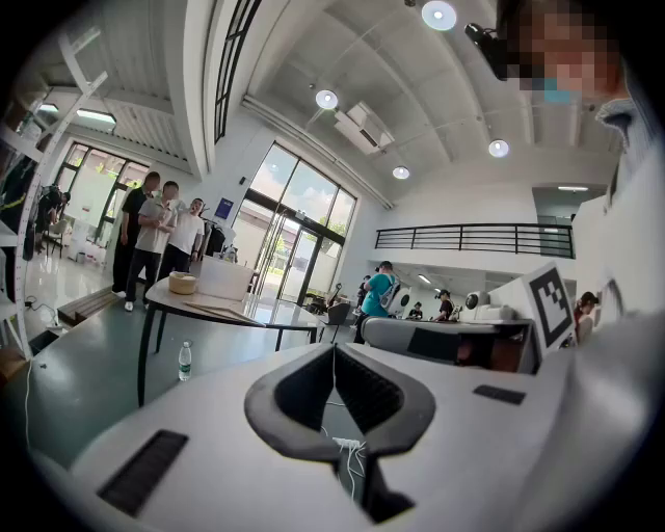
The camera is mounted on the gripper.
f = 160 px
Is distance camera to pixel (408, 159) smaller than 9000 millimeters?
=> yes
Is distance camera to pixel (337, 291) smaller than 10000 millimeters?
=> yes
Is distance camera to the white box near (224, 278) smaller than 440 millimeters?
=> no
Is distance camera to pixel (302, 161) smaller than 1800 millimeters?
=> no
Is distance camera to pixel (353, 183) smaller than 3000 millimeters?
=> no
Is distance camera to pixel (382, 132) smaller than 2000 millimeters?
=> no
